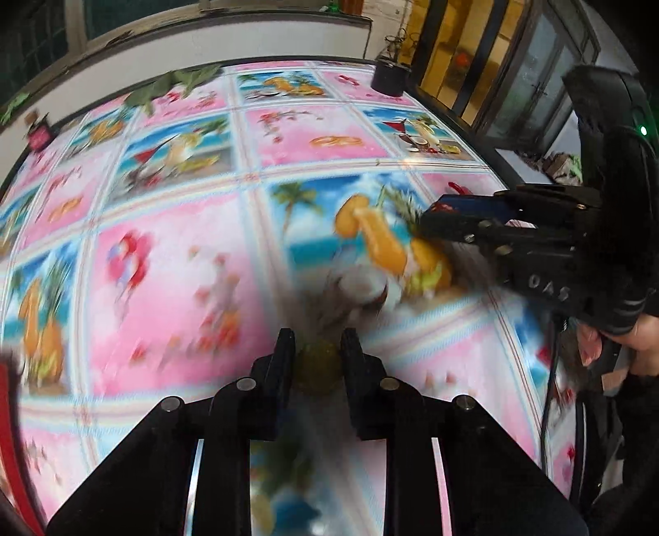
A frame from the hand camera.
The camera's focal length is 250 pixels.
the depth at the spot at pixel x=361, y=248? 6.6 inches
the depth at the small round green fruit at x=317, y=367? 4.1 inches
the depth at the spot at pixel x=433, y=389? 4.9 inches
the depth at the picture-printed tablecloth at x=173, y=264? 5.7 inches
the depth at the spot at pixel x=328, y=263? 6.2 inches
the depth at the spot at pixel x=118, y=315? 4.8 inches
